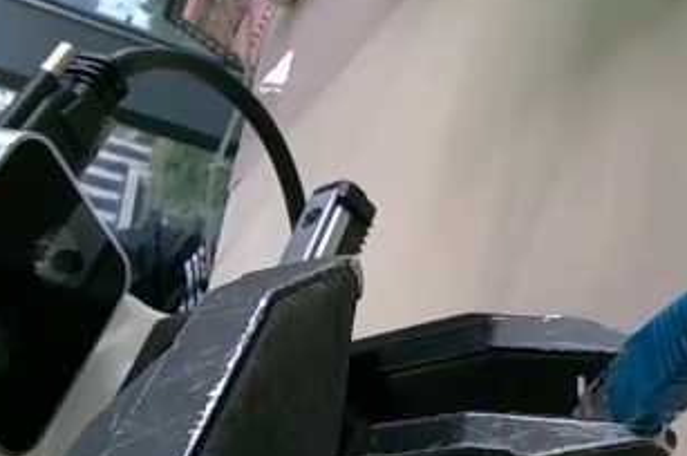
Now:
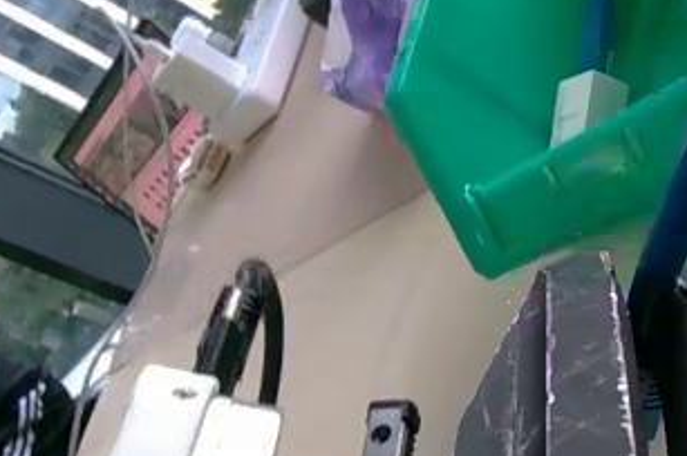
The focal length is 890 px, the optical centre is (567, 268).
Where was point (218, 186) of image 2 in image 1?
[299, 1]
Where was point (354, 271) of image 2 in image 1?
[413, 28]
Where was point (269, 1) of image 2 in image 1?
out of view
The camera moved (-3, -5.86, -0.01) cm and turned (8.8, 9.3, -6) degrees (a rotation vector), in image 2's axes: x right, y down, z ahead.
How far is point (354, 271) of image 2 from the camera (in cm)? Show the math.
Match in image 1: (413, 28)
Lens distortion: small
With the camera's turn undone = (413, 28) rotated by (-8.8, -9.3, 6) degrees = (285, 141)
Shift in y = 141 - 271 = -130 px
Pixels from centre = 141 - 268 = -127 px
Depth = (focal length * move down - pixels from centre * move ahead) / shift = (890 * (-5.86) - (-127) * (-0.01)) / (-130) = (-5215.4 - 1.27) / (-130) = -5216.67 / (-130) = 40.1 cm
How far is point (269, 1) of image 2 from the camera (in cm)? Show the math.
Match in image 1: out of view, so can't triangulate
Depth: about 61.7 cm
